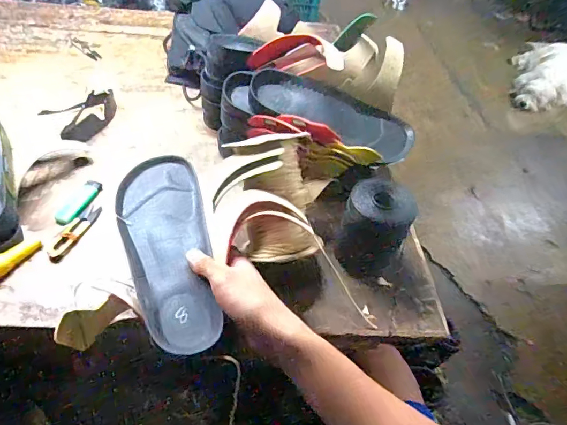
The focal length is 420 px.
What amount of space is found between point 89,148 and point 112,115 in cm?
9.2

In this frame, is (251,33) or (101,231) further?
(251,33)

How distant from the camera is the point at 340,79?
0.61m

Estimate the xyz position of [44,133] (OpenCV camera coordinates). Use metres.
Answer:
(-0.368, -0.122, 0.620)

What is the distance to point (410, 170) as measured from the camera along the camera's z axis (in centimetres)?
193.7

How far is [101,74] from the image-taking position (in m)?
0.78

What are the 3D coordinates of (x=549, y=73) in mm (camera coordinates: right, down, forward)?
(1269, -668, 2138)

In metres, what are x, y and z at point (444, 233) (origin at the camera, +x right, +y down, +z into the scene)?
(0.544, 0.072, 1.485)

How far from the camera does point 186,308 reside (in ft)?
1.37

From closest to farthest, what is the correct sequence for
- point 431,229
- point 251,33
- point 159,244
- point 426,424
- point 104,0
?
1. point 426,424
2. point 159,244
3. point 251,33
4. point 431,229
5. point 104,0

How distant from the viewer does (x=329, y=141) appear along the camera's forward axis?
581 mm

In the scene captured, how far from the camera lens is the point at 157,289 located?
1.384ft

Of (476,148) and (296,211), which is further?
(476,148)

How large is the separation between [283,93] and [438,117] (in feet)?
5.43

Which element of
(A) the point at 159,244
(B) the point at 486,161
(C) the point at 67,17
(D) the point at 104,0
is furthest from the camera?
(D) the point at 104,0

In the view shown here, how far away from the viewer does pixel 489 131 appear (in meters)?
1.92

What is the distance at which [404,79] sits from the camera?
7.271 ft

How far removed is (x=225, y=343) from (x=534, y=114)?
80.44 inches

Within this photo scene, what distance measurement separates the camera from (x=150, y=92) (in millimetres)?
777

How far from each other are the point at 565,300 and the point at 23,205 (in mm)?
1503

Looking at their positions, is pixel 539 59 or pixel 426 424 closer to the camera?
pixel 426 424

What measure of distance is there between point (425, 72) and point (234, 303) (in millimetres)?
2131

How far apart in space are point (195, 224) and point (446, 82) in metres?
2.02
